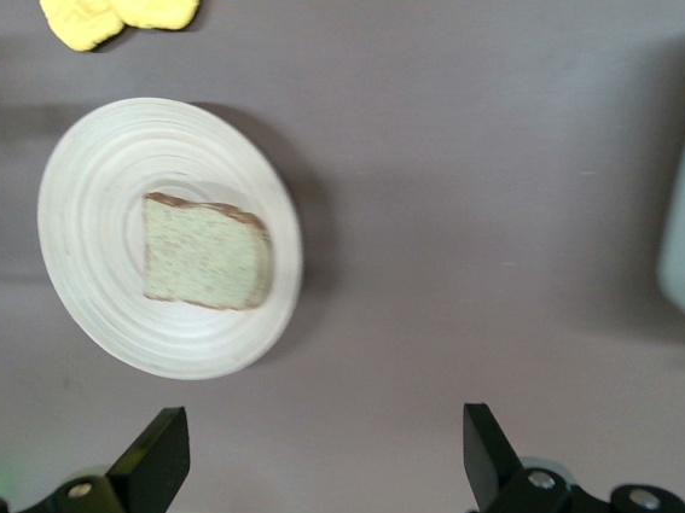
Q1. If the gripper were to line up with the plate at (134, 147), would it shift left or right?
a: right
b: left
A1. b

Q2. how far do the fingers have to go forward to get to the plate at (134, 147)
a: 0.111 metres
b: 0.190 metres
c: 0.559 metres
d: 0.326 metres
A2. d

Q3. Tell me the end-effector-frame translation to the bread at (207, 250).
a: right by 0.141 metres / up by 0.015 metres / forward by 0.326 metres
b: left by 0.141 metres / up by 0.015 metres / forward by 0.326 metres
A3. b

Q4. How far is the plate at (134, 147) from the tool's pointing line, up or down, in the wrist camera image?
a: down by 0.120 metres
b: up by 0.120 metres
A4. b

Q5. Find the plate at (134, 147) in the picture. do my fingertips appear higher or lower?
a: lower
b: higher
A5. a

